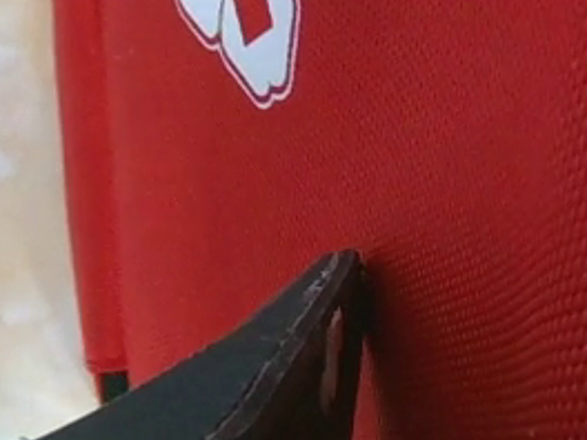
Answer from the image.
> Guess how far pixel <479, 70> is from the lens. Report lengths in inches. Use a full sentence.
Pixel <479, 70> is at a depth of 4.4 in.
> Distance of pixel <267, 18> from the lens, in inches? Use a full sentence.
In camera coordinates, pixel <267, 18> has a depth of 7.1 in.
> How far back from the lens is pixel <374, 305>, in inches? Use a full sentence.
Pixel <374, 305> lies at roughly 5.6 in from the camera.
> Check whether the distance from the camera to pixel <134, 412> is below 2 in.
Nope
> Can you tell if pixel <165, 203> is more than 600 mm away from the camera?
Nope
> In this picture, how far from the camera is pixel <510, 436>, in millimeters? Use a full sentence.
The distance between the lens and pixel <510, 436> is 105 mm.
